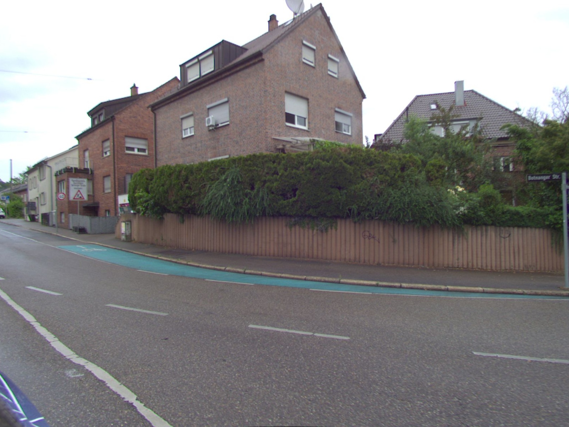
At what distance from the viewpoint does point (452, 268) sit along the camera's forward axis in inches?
496

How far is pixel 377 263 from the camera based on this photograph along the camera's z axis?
42.2ft

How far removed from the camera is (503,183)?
20.9 meters

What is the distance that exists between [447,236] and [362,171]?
3793 millimetres

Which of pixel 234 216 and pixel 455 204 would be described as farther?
pixel 234 216

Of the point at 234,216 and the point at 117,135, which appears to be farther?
the point at 117,135

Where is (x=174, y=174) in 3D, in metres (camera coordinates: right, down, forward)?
(-4.88, -1.68, 15.82)

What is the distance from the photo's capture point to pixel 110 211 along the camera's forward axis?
28359 mm

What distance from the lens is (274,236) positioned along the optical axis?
1396 centimetres

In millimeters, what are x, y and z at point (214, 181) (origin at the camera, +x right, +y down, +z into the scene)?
(-2838, -1276, 14572)

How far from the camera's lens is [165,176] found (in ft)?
53.1

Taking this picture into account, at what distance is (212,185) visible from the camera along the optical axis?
14539mm

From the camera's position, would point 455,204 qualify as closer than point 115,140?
Yes

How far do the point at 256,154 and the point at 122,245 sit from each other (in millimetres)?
9026

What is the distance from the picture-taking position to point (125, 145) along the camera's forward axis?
27962 mm

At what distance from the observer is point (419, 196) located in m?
12.3

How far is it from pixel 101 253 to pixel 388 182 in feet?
42.2

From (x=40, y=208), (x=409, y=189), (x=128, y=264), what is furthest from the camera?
(x=40, y=208)

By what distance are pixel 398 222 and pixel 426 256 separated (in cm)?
154

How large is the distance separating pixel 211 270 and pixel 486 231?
385 inches

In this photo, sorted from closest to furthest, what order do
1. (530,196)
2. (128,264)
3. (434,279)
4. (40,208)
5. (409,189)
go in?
(434,279) < (409,189) < (128,264) < (530,196) < (40,208)

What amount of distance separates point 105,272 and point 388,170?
972 centimetres

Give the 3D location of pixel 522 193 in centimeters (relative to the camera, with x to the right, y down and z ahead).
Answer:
(1396, -115, 2064)
